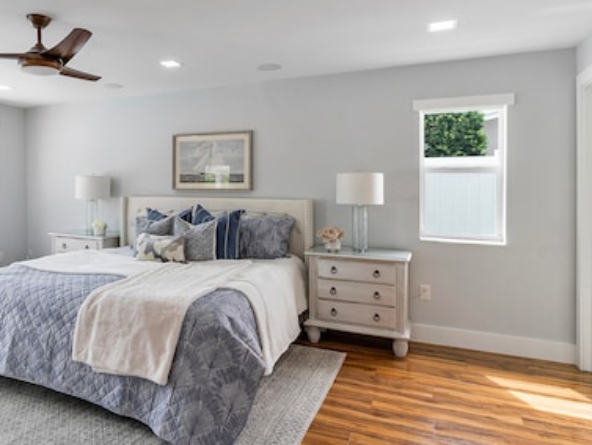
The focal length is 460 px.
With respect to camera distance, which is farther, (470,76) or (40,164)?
(40,164)

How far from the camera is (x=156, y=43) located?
125 inches

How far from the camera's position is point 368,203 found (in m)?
3.89

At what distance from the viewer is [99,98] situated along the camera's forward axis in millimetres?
5019

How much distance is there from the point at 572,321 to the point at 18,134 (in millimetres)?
6107

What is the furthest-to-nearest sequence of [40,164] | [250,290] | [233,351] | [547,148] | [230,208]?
[40,164]
[230,208]
[547,148]
[250,290]
[233,351]

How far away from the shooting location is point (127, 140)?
506 cm

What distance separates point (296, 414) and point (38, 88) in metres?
4.00

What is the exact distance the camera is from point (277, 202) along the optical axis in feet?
14.6

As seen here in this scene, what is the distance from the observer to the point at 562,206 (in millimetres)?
3870

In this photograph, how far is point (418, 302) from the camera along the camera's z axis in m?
4.22

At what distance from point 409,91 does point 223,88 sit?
1.80 meters

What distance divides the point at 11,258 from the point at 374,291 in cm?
454

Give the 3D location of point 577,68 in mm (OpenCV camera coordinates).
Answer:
(2025, -1152, 3736)

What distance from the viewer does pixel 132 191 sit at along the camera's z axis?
5071mm

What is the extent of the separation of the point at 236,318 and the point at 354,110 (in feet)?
8.03

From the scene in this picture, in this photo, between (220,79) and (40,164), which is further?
(40,164)

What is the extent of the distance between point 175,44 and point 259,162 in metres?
1.62

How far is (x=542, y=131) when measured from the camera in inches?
152

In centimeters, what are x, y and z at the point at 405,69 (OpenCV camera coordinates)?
(92, -133, 413)

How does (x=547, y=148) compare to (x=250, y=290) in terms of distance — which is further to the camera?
(x=547, y=148)

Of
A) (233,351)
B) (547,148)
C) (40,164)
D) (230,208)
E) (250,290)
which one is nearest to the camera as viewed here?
(233,351)

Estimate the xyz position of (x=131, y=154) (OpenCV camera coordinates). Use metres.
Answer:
(-1.92, -0.79, 5.05)
